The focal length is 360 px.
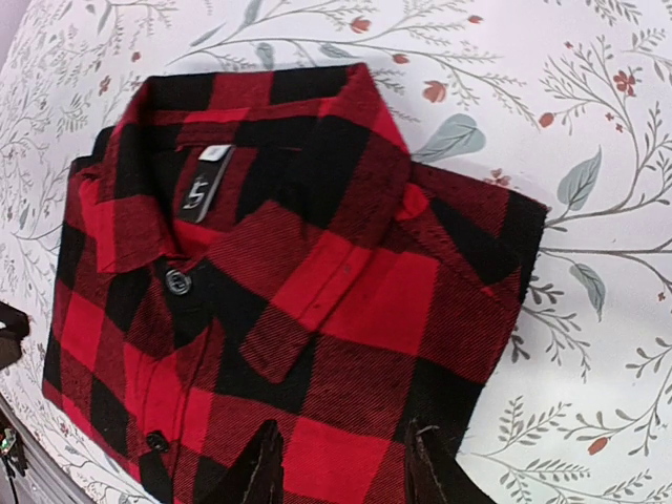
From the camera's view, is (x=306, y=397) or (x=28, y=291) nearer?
(x=306, y=397)

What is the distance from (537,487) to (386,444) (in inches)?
3.41

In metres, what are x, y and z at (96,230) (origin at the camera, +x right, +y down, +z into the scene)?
(-0.133, -0.011, 0.166)

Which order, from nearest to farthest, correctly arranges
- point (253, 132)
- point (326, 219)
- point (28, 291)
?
point (326, 219) < point (253, 132) < point (28, 291)

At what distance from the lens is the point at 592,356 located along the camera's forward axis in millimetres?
124

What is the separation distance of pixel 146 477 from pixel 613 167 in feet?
0.902

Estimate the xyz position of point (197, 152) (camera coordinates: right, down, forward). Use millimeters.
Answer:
(-65, -45, 153)

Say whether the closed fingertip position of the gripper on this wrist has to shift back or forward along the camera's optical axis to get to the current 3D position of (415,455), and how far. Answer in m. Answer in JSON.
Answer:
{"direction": "back", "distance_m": 0.020}

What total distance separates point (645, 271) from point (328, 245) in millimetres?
139

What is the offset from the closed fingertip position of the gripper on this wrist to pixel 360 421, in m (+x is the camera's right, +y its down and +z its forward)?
(0.007, 0.013, 0.032)

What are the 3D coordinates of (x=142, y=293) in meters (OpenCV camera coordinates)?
(-0.094, 0.021, 0.154)

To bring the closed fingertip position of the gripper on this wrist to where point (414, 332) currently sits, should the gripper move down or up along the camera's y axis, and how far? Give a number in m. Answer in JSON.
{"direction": "up", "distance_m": 0.023}

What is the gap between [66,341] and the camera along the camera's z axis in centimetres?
17.8

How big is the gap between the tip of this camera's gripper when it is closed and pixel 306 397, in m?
0.040

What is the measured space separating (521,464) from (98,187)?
0.259m

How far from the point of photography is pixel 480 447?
0.138 m

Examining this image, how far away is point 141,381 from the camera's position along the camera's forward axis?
0.476 feet

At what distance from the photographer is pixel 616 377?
12.0 centimetres

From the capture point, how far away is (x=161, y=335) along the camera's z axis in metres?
0.148

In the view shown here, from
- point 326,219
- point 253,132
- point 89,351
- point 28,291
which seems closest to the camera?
point 326,219

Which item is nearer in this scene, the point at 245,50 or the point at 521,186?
the point at 521,186

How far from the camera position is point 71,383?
17.3cm

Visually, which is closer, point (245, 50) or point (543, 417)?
point (543, 417)

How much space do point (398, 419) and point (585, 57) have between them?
182 mm

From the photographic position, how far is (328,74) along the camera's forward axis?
14.4cm

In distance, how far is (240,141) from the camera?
0.488 ft

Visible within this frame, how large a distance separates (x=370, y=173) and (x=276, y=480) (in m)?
0.103
